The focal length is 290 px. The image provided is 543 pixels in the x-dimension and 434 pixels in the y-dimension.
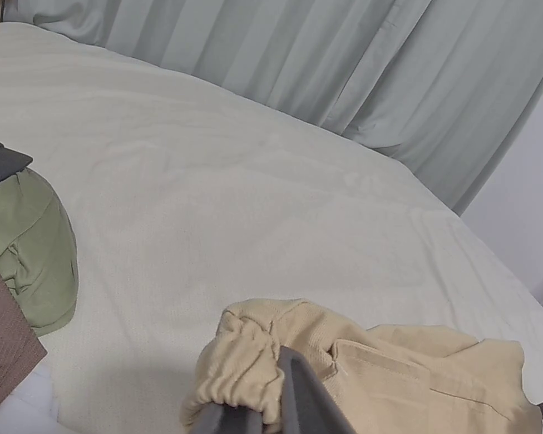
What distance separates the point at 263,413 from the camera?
0.209 ft

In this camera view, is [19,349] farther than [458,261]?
No

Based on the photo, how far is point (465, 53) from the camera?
1.178 meters

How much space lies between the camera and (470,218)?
185.8cm

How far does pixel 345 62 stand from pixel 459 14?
65.6cm

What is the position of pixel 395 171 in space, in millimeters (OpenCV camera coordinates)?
(566, -204, 1250)

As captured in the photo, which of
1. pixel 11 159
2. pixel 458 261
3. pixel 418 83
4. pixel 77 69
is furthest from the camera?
pixel 418 83

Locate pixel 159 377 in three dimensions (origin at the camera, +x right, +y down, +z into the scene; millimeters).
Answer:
(-82, 119, 189)

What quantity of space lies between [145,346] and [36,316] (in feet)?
0.278

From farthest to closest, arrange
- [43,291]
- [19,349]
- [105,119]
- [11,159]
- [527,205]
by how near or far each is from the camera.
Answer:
[527,205] > [105,119] > [11,159] > [43,291] > [19,349]

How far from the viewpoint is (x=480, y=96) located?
1.378 meters

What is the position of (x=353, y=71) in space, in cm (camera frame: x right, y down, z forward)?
(36.4, -63.4, 115.2)

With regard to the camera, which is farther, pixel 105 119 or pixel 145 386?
pixel 105 119

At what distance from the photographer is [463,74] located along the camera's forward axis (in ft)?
4.158

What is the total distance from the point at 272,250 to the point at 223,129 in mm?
397

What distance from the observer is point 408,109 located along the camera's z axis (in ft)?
4.345

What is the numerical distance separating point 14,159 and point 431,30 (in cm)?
154.7

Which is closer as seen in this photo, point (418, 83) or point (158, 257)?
point (158, 257)

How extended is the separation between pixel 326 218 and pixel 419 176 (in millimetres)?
1432

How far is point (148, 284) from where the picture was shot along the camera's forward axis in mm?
249

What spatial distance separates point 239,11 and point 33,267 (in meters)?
1.090

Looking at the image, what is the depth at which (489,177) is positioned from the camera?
1.757 metres

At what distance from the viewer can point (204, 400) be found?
0.219 ft
